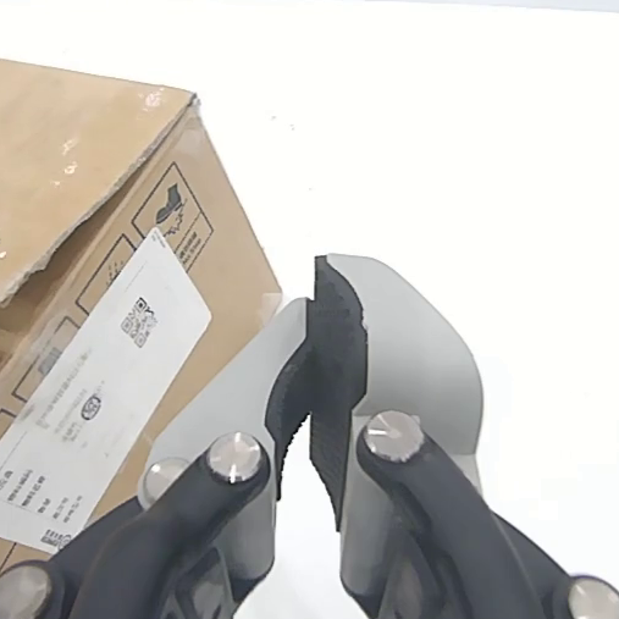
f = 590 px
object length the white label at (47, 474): 0.13 meters
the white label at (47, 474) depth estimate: 0.23 meters
